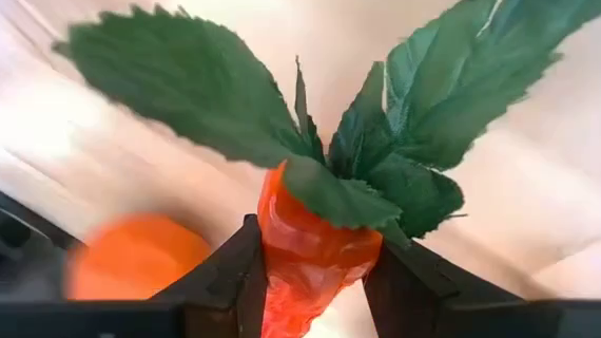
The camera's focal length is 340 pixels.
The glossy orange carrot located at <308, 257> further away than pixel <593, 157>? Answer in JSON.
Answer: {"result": false}
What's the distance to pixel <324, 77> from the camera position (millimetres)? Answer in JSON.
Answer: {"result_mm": 127}
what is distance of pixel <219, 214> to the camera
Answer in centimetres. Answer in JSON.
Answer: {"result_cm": 19.0}
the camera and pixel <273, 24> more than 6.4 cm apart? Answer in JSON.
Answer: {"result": true}
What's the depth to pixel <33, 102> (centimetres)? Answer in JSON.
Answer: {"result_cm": 18.6}
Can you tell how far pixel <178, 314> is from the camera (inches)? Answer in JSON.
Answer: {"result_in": 1.4}
